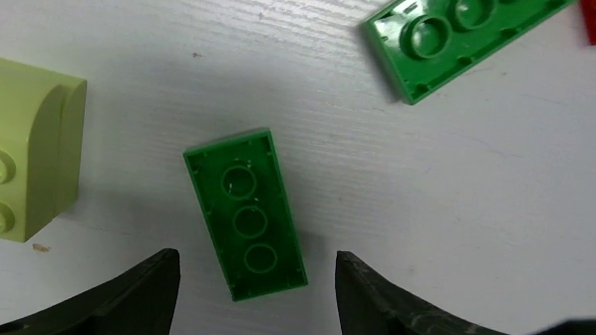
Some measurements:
<question>Project the centers of the yellow-green brick at (21, 112) and the green lego at (235, 175) onto the image's horizontal axis. Which end of the resulting interval, left or right, comes from the green lego at (235, 175)?</question>
<answer>Right.</answer>
<question>Drawing a vertical line through the green lego at (235, 175), how many of the yellow-green brick at (21, 112) and the green lego at (235, 175) lie strictly to its right in the picture: one or none?</question>
<answer>None.</answer>
